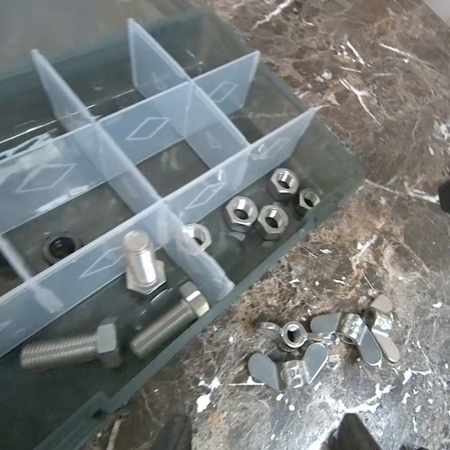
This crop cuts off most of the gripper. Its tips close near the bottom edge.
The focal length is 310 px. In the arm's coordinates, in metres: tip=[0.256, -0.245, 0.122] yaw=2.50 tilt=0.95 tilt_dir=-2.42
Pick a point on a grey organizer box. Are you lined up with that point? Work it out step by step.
Grey organizer box: at (158, 142)
Going straight down, the gripper lands at: (208, 426)
Gap right in the picture: about -0.055 m
Gap up in the picture: about 0.184 m
Picture right, in the arm's axes = (cos(yaw), sin(yaw)) = (cos(2.50), sin(2.50)) = (-0.801, 0.598)
Picture up, in the arm's axes = (-sin(yaw), cos(yaw)) = (-0.598, -0.801)
Move = gap right * picture right + gap up * picture up = -0.055 * (-0.801, 0.598) + 0.184 * (-0.598, -0.801) = (-0.066, -0.180) m
Target = tip + move = (0.256, -0.245) + (-0.066, -0.180) = (0.190, -0.425) m
Distance to move = sqrt((-0.066)^2 + (-0.180)^2) = 0.192 m
Lined up (within 0.02 m)? 0.192 >= 0.02, so no
